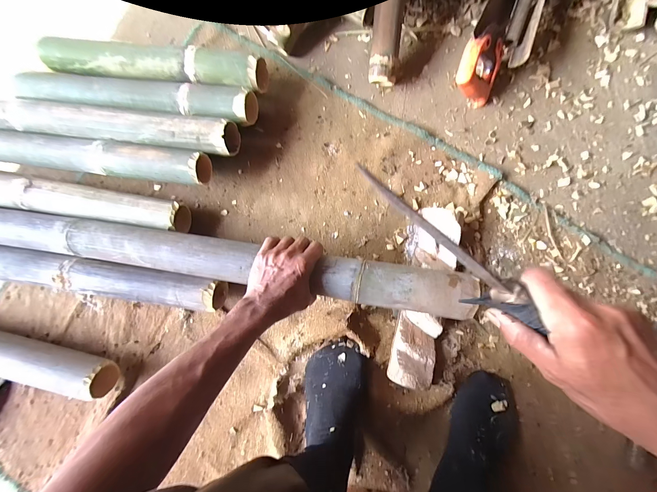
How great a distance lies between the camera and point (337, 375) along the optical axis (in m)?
0.478

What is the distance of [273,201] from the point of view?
1.832ft

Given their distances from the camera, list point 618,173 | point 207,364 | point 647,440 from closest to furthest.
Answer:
point 647,440
point 207,364
point 618,173

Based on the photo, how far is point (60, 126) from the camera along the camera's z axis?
0.519 metres

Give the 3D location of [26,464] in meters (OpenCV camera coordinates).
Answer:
(-0.541, 0.391, 0.501)

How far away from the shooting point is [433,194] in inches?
21.06

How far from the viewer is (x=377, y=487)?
478 mm

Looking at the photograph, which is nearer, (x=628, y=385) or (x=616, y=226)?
(x=628, y=385)

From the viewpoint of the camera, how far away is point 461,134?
54.6 centimetres

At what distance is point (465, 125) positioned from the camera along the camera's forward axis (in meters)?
0.552

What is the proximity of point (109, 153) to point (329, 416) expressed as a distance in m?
0.580

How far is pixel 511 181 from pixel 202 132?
570 mm

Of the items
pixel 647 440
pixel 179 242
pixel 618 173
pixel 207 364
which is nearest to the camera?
pixel 647 440

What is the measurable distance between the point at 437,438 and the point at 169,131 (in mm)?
707

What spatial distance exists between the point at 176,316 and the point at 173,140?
0.324 meters

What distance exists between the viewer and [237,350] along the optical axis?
13.56 inches

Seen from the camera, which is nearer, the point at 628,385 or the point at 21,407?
the point at 628,385

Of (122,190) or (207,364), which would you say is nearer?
(207,364)

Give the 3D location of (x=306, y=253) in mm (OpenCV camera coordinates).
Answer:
(-33, 11, 418)

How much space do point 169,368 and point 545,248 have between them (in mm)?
617

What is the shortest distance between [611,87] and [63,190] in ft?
3.430

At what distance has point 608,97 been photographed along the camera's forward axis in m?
0.538

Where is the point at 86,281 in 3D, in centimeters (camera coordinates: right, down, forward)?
(-42.2, 6.2, 48.8)
